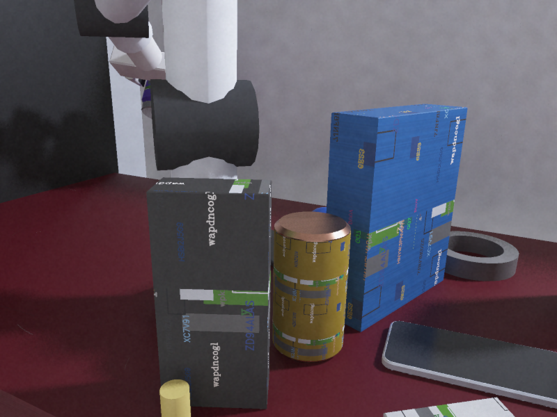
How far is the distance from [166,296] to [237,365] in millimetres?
74

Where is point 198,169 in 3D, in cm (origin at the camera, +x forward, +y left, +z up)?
(41.5, 7.2, 3.5)

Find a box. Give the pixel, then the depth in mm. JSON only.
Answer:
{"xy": [394, 201], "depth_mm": 435}

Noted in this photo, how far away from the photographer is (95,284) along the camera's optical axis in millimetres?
536

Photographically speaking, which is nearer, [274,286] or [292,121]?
[274,286]

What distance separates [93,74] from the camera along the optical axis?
0.968m

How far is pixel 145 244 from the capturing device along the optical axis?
65.5cm

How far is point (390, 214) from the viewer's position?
43.6 cm

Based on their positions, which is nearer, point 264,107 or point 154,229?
point 154,229

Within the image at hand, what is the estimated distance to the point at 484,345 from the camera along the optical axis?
41.8cm

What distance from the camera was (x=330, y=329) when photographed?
39.3 centimetres

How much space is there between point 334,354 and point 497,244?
1.091 ft

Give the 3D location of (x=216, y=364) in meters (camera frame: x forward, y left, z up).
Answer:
(0.336, 0.046, -0.115)

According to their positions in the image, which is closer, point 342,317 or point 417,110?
point 342,317

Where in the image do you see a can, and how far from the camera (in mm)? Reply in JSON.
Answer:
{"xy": [310, 285], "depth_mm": 375}

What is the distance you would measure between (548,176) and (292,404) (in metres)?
0.654

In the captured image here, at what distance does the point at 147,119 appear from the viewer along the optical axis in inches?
44.81

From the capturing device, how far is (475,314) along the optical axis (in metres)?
0.486

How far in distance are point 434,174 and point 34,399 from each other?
418mm
